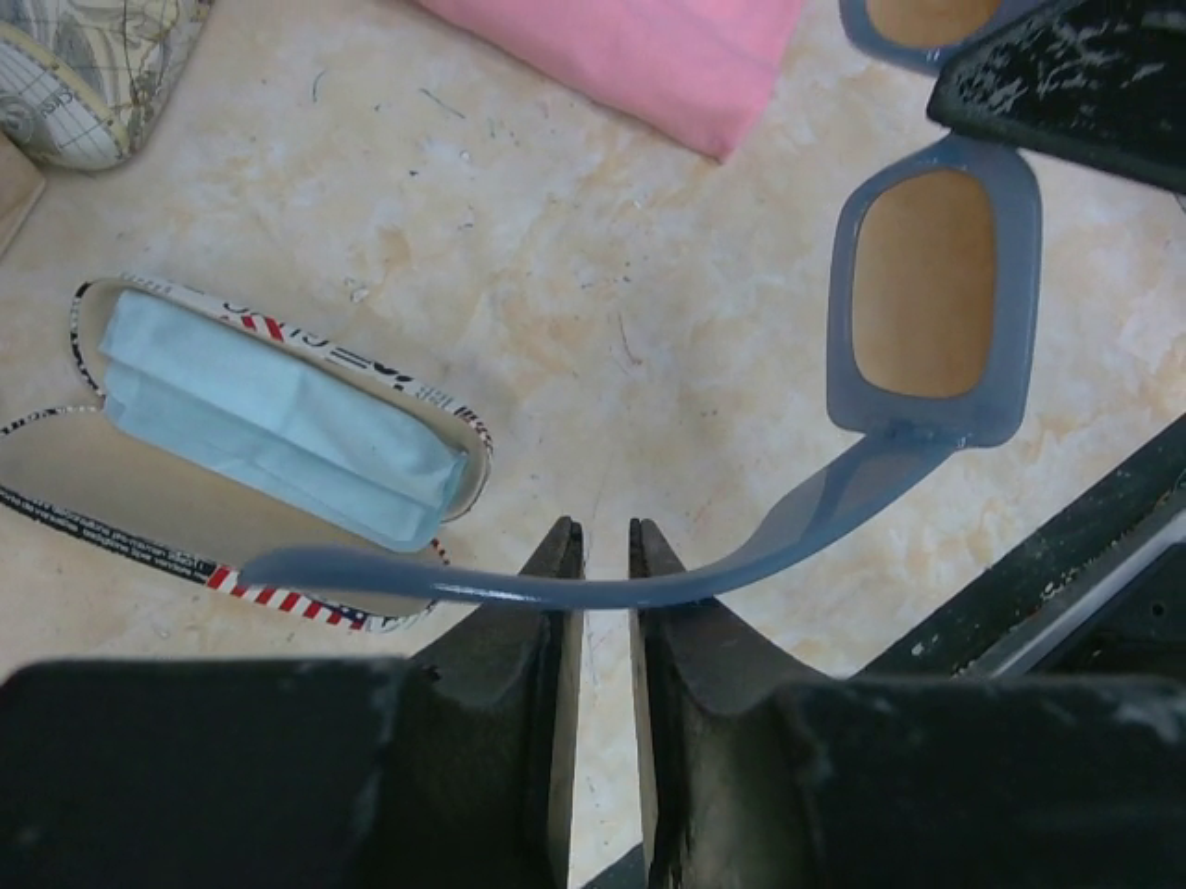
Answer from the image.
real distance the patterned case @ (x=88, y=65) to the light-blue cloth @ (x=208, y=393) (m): 0.134
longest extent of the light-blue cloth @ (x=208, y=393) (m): 0.138
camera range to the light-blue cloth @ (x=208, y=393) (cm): 27.0
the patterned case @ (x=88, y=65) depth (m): 0.273
